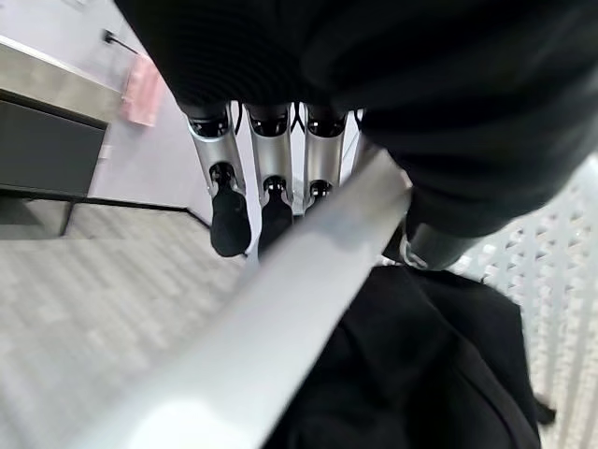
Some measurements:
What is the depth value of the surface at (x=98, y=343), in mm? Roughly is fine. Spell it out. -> Nine hundred seven millimetres
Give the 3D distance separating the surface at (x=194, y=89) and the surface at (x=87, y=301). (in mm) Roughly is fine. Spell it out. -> One thousand one hundred ninety-two millimetres
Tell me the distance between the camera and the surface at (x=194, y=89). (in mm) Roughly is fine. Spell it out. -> Eighty millimetres
